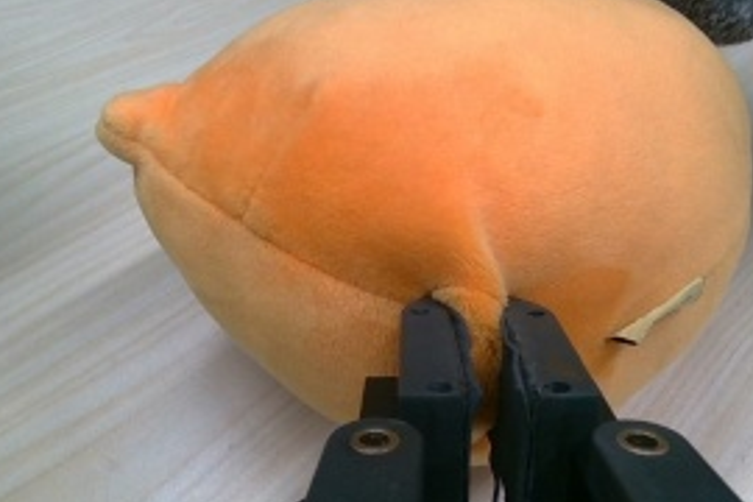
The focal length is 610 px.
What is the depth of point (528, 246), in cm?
9.9
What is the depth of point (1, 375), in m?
0.171
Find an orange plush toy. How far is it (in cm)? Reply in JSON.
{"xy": [455, 143], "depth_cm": 9.7}
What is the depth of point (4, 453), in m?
0.157
